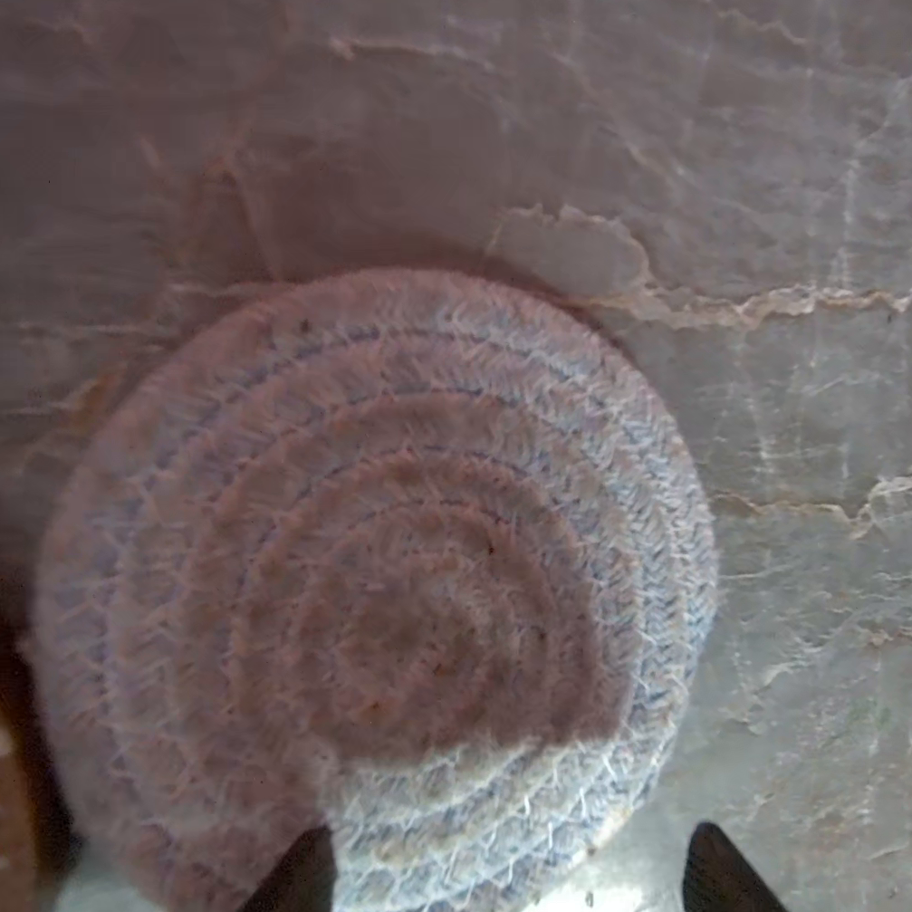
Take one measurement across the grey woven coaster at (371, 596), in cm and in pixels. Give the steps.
Physical size: about 10.6 cm
Edges: (48, 521), (688, 694)
Size in pixels = sqrt((688 - 48)^2 + (694 - 521)^2) = 663 px
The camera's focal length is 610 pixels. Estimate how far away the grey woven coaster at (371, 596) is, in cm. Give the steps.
Depth = focal length * physical size / size in pixels = 610 * 10.6 / 663 = 9.8 cm
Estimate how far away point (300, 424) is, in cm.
9.4
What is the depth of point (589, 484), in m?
0.10
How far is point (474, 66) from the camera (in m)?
0.10
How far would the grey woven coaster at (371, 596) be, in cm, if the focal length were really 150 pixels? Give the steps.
Depth = focal length * physical size / size in pixels = 150 * 10.6 / 663 = 2.4 cm
